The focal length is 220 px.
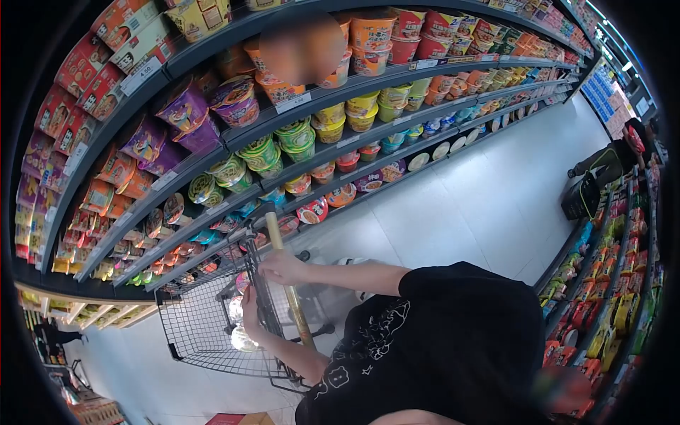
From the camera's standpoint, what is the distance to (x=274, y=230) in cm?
50.7

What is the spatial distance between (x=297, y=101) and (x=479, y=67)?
2.864 feet

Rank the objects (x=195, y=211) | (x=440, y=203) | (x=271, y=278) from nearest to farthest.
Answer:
1. (x=271, y=278)
2. (x=195, y=211)
3. (x=440, y=203)

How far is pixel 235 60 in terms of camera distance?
50.7 centimetres

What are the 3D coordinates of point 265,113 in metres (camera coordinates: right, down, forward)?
(-0.216, -0.287, 0.543)

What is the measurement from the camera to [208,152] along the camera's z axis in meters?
0.521

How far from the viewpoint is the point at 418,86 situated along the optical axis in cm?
75.4

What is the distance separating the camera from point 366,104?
27.98 inches

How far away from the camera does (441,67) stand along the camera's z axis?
0.617 meters

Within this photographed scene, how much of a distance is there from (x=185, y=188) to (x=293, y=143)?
1.535 ft

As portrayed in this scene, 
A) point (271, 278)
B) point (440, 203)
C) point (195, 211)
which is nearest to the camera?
point (271, 278)

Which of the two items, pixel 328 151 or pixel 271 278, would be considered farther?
pixel 328 151

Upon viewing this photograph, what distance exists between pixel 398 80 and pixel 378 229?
3.385 ft

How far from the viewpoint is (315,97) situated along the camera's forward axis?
1.814 ft

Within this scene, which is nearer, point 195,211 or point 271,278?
point 271,278

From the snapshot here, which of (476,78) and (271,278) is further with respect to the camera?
(476,78)

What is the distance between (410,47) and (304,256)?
1209 millimetres

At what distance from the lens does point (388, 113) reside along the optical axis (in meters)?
0.831

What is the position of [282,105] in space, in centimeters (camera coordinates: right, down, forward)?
(-15.8, -29.3, 52.0)

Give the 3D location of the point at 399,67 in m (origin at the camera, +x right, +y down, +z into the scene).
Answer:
(0.187, -0.472, 0.567)

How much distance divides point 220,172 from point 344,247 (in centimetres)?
98.4

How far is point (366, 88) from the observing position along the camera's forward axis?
2.041ft

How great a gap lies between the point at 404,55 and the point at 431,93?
0.351m
